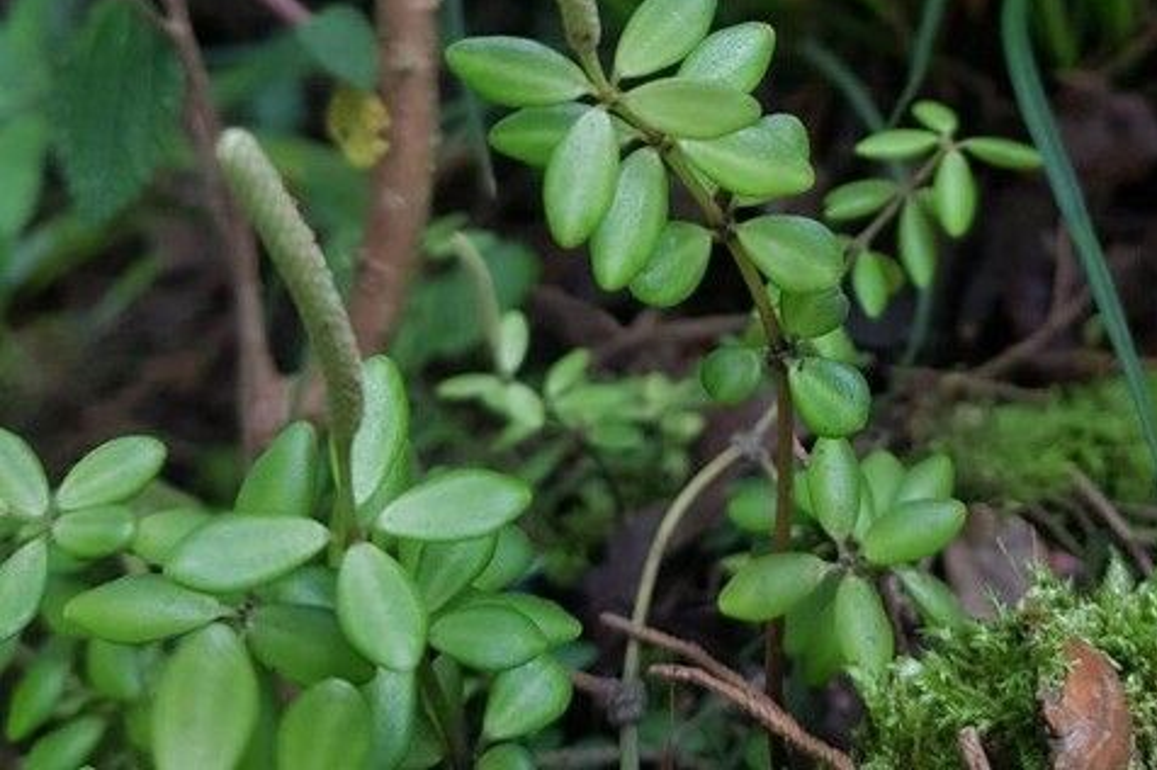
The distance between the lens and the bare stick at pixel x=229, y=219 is 46 cm.
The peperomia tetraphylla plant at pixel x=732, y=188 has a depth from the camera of 33 cm.
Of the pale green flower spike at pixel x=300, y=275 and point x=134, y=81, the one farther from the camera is point x=134, y=81.
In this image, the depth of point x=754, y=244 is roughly 34 cm.
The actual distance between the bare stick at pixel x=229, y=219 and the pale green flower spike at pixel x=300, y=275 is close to 16 cm.
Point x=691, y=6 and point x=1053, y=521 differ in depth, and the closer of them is point x=691, y=6.
